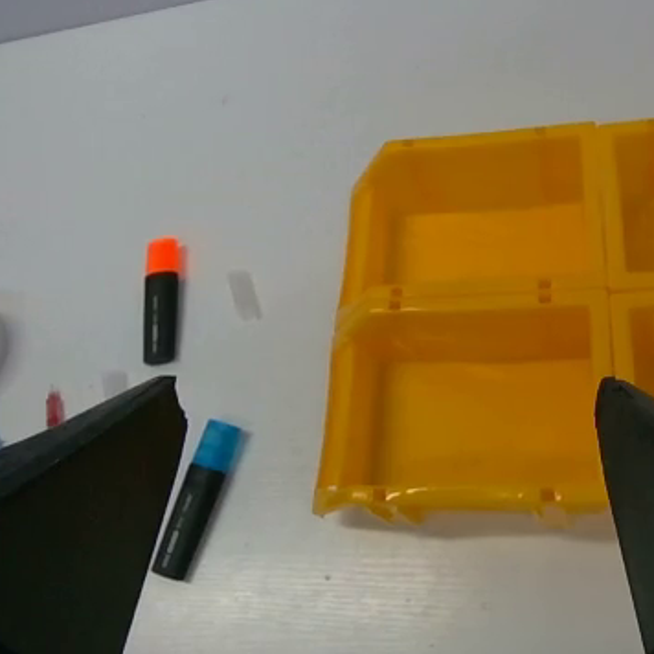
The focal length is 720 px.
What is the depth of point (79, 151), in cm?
67.0
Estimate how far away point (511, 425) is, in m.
0.460
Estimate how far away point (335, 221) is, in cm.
56.6
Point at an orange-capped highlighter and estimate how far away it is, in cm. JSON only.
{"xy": [164, 258], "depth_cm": 57.0}
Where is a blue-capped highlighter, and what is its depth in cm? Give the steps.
Position in the image: (217, 451)
Endpoints: (165, 576), (227, 425)
Span in pixels = √((227 − 165)² + (576 − 425)²) = 163 px
True span ≈ 10.3 cm
Distance = focal length × true span / span in pixels = 720 × 10.3 / 163 = 45.5 cm
